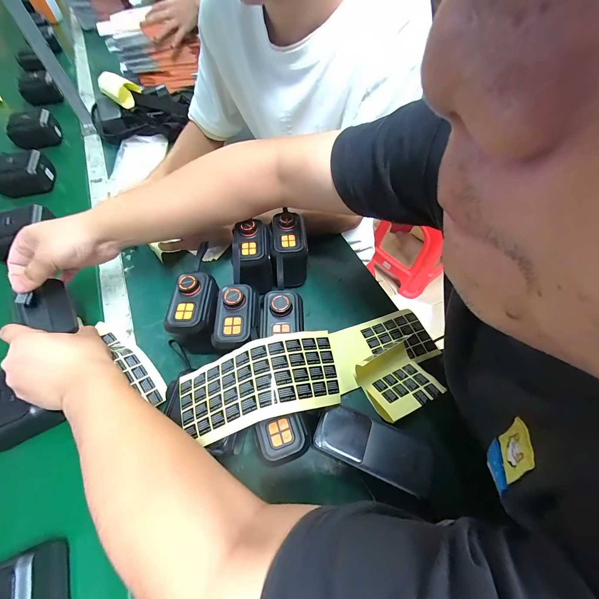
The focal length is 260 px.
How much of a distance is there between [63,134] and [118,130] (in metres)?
0.185

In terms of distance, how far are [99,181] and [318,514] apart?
2.486 ft

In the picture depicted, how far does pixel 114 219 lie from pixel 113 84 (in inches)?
26.27

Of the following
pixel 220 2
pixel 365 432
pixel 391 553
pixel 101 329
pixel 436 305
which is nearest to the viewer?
pixel 391 553

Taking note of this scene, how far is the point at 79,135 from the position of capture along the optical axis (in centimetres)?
70.7

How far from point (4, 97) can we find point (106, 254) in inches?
39.41

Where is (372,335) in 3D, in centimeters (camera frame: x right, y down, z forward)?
(11.1, 5.5, 39.6)

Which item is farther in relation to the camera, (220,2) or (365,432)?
(220,2)

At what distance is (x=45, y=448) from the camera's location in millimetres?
328

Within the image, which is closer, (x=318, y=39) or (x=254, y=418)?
(x=254, y=418)

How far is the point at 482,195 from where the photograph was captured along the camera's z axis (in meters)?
0.067

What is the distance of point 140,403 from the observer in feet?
0.833

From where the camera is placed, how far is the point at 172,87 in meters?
0.822

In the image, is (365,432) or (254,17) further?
(254,17)

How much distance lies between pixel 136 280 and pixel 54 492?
303 mm

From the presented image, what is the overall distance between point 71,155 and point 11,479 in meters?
0.755

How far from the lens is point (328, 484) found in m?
0.314

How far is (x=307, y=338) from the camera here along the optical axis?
309mm

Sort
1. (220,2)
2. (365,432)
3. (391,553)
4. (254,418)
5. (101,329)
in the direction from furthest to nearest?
(101,329) > (220,2) > (365,432) > (254,418) > (391,553)

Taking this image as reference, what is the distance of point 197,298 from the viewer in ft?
1.099

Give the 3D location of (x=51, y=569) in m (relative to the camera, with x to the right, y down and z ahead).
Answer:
(-0.240, 0.261, 0.253)

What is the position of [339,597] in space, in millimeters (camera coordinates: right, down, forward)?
(17, 128, 112)

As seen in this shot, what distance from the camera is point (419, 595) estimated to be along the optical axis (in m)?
0.103
